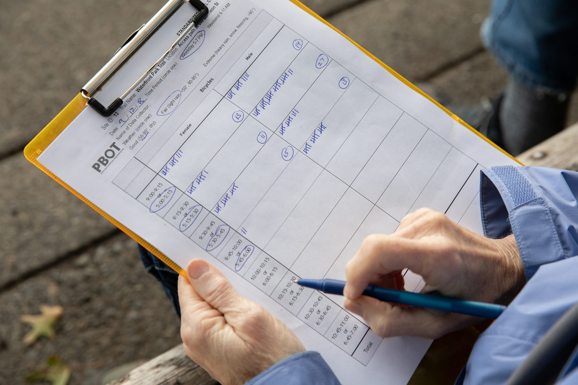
[INFO] measured depth of the pen at (410, 299): 0.390 meters.
[INFO] range to the spot at pixel (514, 329): 0.368 meters.
[INFO] the spot at pixel (346, 113) depth (from camera): 0.450 meters.
[INFO] the spot at pixel (305, 32) camera depth: 0.454 meters.
